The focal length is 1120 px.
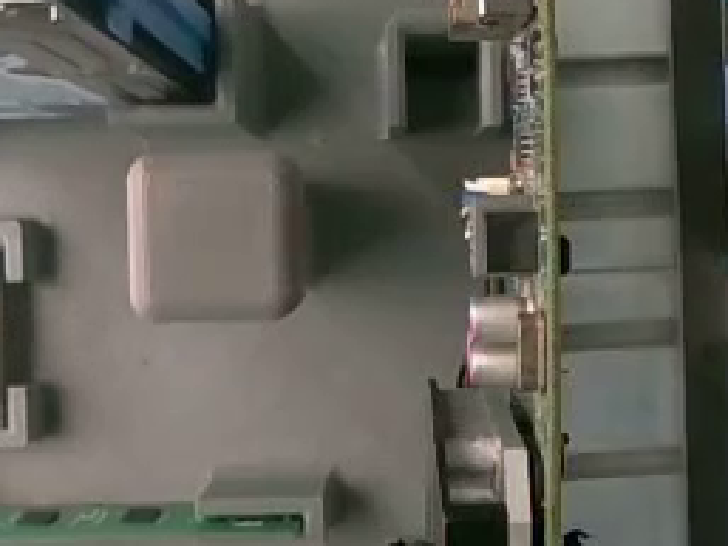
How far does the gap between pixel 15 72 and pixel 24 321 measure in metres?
0.111

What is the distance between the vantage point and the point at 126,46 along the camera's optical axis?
0.726 ft

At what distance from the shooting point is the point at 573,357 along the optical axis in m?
0.335

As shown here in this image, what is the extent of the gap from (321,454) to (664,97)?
0.485 feet

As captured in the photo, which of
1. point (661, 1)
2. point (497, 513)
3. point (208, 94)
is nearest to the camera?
point (497, 513)

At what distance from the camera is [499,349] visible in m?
0.159

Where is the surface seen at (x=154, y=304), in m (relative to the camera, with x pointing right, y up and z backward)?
(-0.035, -0.005, -0.193)

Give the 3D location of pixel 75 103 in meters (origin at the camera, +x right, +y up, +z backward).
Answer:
(-0.074, 0.044, -0.294)

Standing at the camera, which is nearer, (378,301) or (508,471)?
(508,471)

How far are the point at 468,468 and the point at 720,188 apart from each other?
19.7 centimetres

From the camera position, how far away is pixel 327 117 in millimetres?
329

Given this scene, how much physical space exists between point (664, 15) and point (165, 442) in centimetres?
19.4

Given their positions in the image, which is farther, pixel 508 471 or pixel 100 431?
pixel 100 431

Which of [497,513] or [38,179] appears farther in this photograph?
[38,179]

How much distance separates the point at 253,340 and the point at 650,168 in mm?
129

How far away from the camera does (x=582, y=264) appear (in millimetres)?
333

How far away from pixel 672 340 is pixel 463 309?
64 millimetres

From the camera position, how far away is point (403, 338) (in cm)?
33.1

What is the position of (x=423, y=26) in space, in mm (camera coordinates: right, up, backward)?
(16, 64, -291)

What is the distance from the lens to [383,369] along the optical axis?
33.2 centimetres

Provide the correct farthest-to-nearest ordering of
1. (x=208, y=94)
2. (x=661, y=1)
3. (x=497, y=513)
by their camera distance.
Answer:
1. (x=661, y=1)
2. (x=208, y=94)
3. (x=497, y=513)

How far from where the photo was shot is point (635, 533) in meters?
0.335

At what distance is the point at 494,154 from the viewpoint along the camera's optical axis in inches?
12.97
